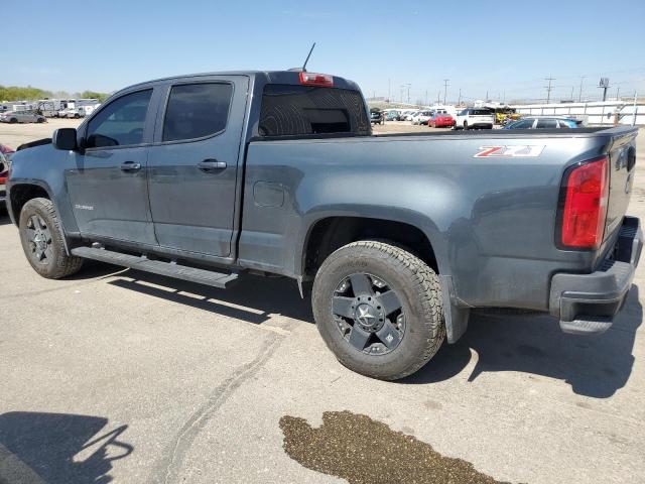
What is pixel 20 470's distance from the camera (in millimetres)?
2512

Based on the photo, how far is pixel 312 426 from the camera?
2.87 m

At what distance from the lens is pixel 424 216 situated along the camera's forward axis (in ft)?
9.46

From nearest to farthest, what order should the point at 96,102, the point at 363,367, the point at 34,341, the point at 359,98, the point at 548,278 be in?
the point at 548,278 → the point at 363,367 → the point at 34,341 → the point at 359,98 → the point at 96,102

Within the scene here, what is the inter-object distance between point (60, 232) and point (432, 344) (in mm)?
3945

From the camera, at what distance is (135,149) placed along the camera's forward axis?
14.4ft

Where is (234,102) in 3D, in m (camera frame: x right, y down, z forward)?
(-0.65, -1.03, 3.84)

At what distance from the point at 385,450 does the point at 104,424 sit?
1.55 m

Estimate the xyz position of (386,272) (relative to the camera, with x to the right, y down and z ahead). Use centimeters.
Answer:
(38, 18, 311)

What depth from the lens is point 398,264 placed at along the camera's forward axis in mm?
3078

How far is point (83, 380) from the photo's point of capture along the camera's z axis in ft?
11.1

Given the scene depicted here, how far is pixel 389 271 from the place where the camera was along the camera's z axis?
3.09 meters

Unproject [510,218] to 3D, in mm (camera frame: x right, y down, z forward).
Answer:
(959, -121, 2656)

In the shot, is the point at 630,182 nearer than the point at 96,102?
Yes

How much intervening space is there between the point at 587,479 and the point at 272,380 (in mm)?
1832

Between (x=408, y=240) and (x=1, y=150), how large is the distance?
9.02 metres

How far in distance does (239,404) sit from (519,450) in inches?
61.4

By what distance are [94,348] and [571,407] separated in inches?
128

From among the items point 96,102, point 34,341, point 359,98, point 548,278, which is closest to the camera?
point 548,278

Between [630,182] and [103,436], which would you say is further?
[630,182]

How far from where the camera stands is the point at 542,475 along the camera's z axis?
246cm

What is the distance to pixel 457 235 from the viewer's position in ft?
9.19

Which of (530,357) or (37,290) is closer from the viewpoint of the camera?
(530,357)
